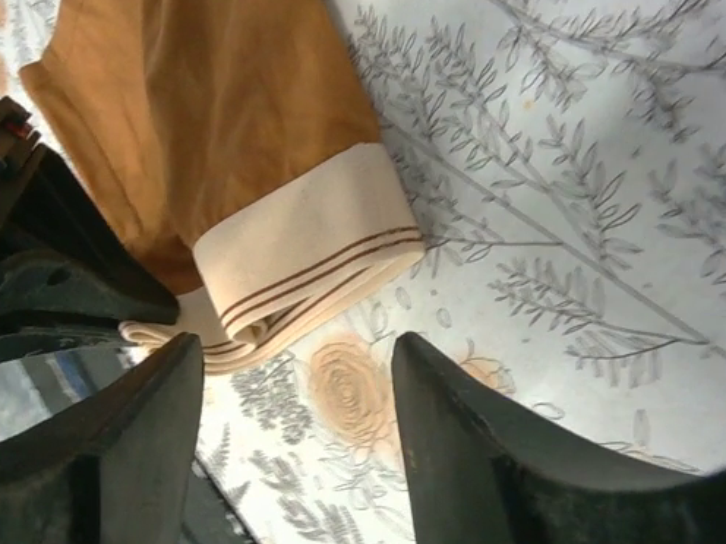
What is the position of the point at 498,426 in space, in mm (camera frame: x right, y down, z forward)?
(19, 22, 91)

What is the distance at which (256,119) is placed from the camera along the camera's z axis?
209 millimetres

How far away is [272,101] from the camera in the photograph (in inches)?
8.12

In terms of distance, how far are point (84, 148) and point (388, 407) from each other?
0.196 meters

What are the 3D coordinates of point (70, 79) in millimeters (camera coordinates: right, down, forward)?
(-145, -95, 299)

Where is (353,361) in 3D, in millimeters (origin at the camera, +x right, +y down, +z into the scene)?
(-4, 32, 227)

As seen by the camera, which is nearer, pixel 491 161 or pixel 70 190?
pixel 491 161

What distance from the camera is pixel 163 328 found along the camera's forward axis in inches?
9.08

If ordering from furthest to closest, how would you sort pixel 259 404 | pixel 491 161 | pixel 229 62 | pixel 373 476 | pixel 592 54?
pixel 259 404 > pixel 373 476 > pixel 229 62 > pixel 491 161 > pixel 592 54

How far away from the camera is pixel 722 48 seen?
0.140 metres

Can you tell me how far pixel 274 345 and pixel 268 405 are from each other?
4.0cm

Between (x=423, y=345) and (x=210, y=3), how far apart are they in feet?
0.500

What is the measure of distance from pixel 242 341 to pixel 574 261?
0.110 metres

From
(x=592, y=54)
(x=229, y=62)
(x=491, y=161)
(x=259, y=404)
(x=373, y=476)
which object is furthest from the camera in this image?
(x=259, y=404)

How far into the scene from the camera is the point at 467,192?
18.5 cm

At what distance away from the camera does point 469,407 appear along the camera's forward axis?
0.323 feet

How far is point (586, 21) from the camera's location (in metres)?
0.155

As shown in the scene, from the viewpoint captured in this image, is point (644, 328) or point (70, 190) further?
point (70, 190)

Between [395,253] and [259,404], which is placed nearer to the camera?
[395,253]

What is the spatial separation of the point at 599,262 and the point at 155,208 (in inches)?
7.28

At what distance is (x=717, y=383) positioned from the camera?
0.505ft

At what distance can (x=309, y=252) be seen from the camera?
0.191 metres

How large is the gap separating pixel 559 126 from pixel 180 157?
0.130 m
